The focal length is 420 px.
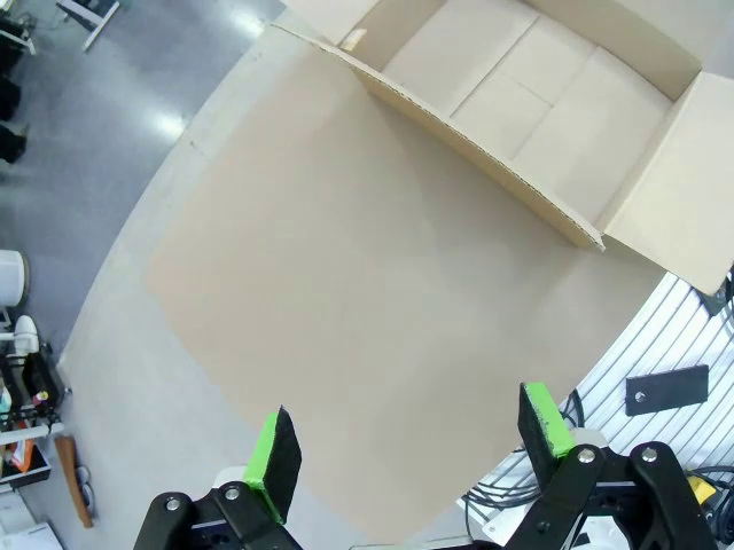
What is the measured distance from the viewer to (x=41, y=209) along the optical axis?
2.315 m

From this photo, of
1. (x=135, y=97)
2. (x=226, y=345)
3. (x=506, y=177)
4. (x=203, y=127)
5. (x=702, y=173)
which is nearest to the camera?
(x=702, y=173)

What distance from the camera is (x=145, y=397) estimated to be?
5.762 ft

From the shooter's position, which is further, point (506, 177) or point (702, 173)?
point (506, 177)

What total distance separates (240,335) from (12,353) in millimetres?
2841

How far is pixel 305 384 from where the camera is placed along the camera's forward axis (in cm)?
54.8

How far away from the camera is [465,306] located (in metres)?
0.487

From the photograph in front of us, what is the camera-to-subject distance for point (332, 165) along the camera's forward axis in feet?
1.806

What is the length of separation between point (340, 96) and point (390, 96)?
11.1cm

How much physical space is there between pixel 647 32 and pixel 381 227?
1.380 feet

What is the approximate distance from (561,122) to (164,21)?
2.543 m

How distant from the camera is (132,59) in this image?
206.6cm

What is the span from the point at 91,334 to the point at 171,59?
1.588m

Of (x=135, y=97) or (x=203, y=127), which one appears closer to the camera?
(x=203, y=127)

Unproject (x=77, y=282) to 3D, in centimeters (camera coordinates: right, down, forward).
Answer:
(-172.0, 1.9, 208.2)

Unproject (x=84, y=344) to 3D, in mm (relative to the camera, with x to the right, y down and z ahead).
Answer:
(-1573, 366, 1949)

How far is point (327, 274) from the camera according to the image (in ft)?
1.786

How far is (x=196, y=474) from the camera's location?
1643 millimetres

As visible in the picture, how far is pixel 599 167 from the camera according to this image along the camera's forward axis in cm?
43.9

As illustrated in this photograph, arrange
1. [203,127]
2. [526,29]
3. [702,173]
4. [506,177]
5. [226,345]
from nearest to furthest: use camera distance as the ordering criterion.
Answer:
[702,173] < [506,177] < [526,29] < [226,345] < [203,127]

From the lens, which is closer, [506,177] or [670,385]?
[506,177]

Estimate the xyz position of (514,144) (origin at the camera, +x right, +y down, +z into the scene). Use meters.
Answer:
(0.186, -0.166, 0.475)

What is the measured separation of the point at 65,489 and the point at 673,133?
335.1cm
